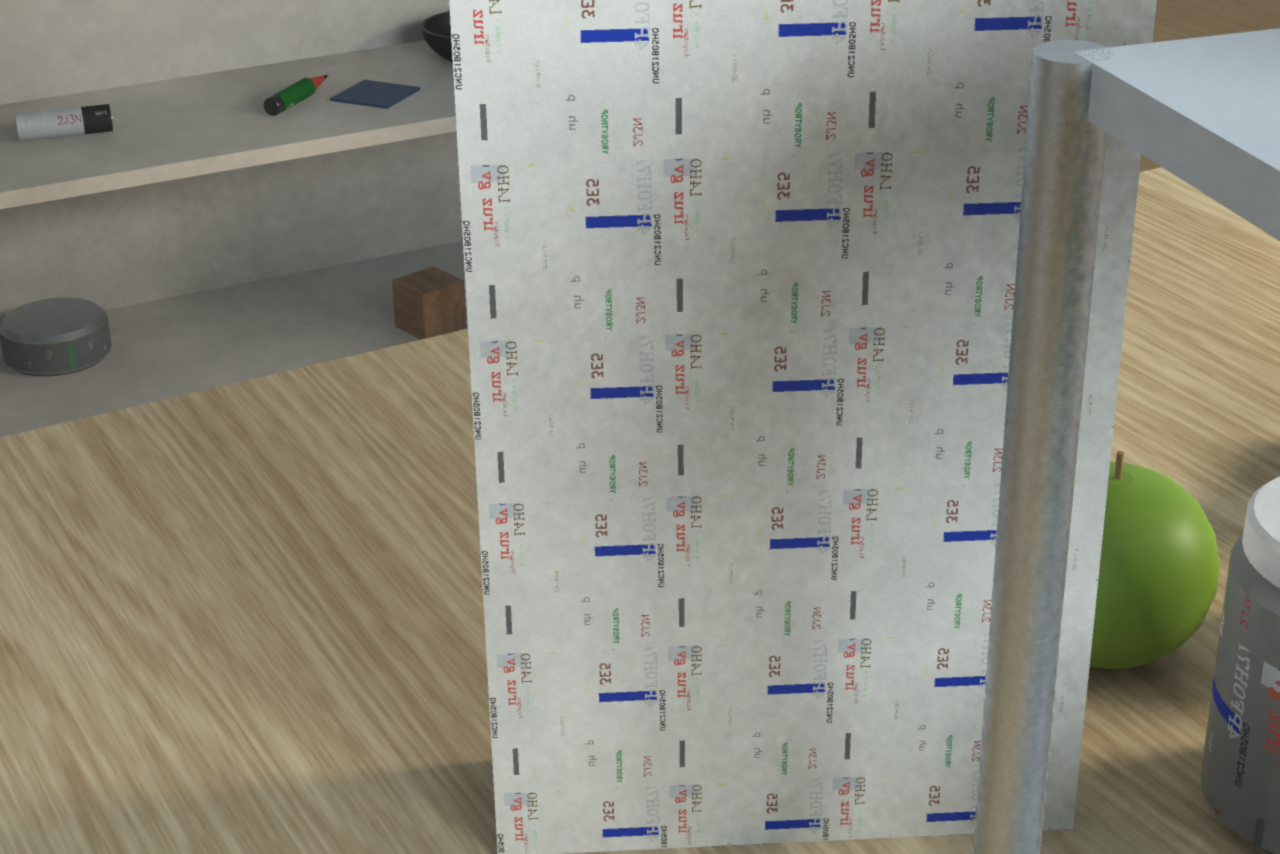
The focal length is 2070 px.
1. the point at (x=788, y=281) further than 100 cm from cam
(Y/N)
N
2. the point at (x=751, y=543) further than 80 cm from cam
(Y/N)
N
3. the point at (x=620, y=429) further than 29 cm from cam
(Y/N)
Y
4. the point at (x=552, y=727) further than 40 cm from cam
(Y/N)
Y
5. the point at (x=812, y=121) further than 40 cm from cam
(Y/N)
Y
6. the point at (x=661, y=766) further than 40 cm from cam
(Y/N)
Y
